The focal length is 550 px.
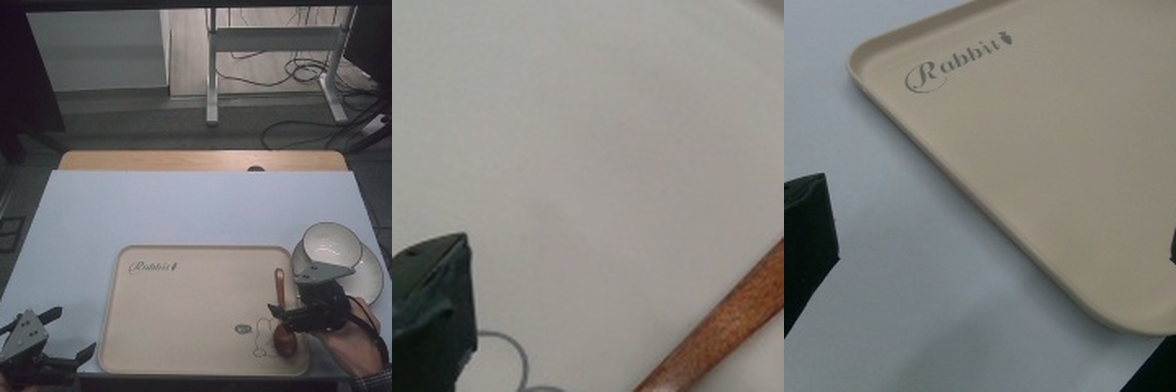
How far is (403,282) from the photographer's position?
81 millimetres

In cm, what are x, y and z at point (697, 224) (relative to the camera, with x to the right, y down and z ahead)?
(3.5, 0.9, 17.1)

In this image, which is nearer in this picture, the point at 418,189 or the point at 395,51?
the point at 418,189

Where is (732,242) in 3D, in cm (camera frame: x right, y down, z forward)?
(4.5, 1.4, 16.7)

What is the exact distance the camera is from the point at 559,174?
0.600 feet

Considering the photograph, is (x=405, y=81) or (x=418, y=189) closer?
(x=418, y=189)

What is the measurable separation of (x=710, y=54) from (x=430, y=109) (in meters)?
0.10

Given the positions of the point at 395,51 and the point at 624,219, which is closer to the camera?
the point at 624,219

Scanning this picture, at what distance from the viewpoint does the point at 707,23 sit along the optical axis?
0.21 metres

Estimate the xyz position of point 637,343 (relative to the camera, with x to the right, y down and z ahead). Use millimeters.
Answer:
(14, 42, 153)

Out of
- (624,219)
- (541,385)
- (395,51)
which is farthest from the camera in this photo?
(395,51)

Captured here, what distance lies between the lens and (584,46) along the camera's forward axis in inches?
8.31

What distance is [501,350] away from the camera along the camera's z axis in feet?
0.51

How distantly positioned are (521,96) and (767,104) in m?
0.09

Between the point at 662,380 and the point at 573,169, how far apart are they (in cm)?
7.6

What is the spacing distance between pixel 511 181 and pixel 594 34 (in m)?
0.07

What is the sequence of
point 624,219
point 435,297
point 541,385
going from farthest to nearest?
point 624,219 > point 541,385 > point 435,297

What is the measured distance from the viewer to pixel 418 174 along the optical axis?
0.19m

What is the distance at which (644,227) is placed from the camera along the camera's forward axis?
6.74 inches

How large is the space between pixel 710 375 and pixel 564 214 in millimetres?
66

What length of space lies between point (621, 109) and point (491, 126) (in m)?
0.05

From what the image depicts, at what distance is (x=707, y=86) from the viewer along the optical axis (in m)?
0.20

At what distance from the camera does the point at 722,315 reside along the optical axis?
148mm
